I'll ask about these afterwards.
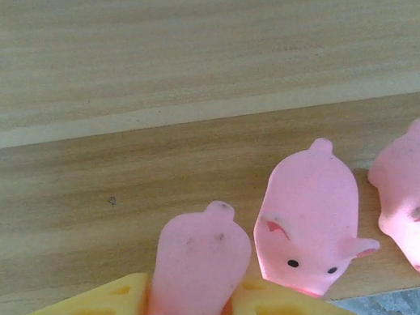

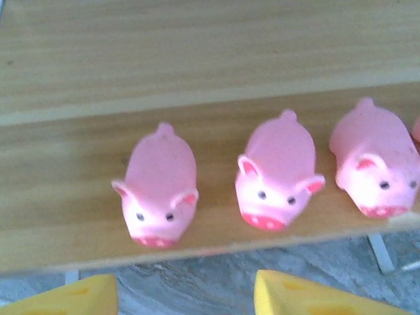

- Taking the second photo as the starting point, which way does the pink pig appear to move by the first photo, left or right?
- right
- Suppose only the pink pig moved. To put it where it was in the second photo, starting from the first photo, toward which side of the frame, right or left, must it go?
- left
